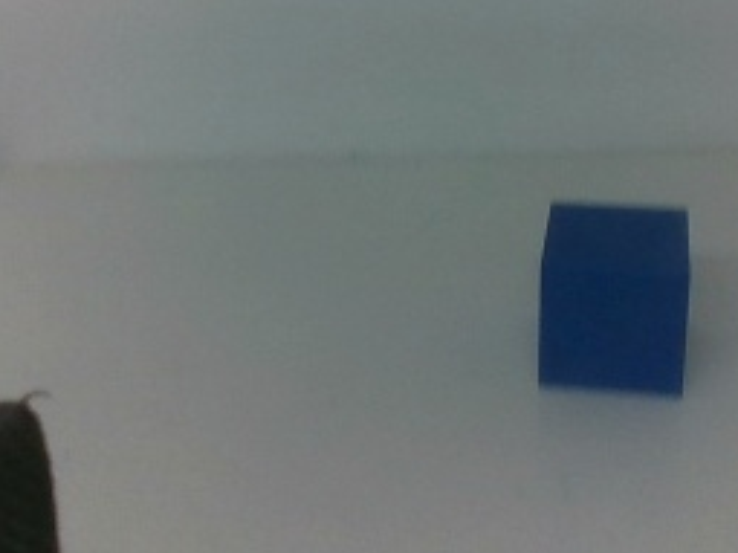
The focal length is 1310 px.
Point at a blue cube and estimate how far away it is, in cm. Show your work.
Position in the image: (615, 293)
Endpoints: (610, 392), (618, 207)
Span in the image = sqrt((618 - 610)**2 + (392 - 207)**2) = 185 px
Real span ~ 6.7 cm
Depth = focal length * real span / span in the image = 1310 * 6.7 / 185 = 47.4 cm
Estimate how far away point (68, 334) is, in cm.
51.3
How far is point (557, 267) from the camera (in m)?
0.449
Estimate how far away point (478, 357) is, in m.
0.487
